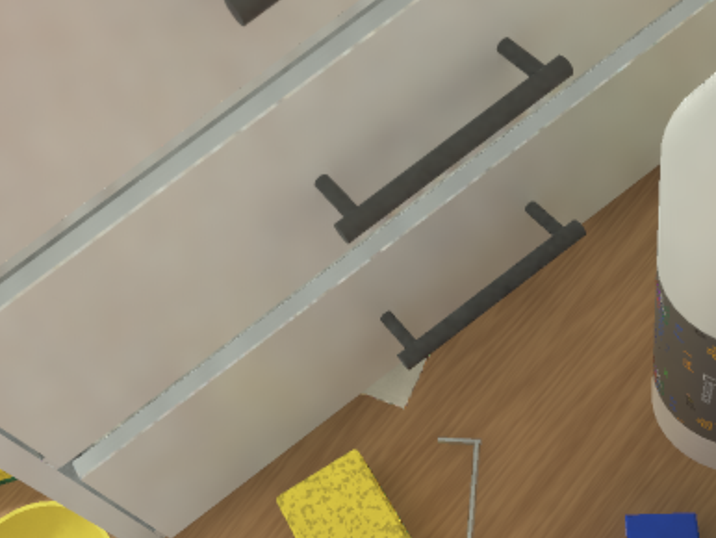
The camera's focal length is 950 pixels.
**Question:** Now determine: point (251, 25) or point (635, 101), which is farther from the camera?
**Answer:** Point (635, 101).

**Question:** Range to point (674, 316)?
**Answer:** 16.8 inches.

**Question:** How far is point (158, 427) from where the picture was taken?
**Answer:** 19.1 inches.

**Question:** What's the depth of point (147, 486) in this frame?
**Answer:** 20.3 inches.

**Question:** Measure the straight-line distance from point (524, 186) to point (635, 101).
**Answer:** 3.1 inches.

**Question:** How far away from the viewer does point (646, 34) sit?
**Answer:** 20.8 inches.

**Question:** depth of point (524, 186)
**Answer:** 21.3 inches.

